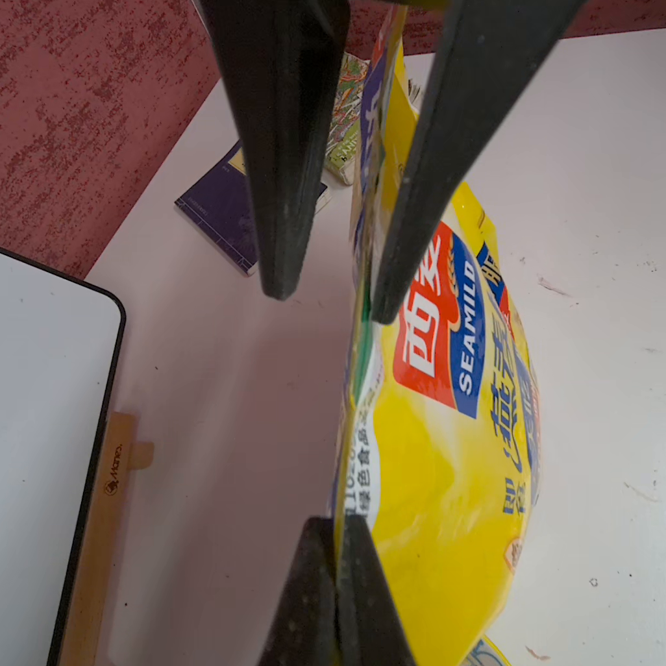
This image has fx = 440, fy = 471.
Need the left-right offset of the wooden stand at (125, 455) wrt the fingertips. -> My estimate is 0.17m to the left.
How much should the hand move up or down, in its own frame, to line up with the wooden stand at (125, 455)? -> You'd move 0.18m down.
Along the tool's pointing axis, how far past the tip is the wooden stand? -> It's 0.20m.
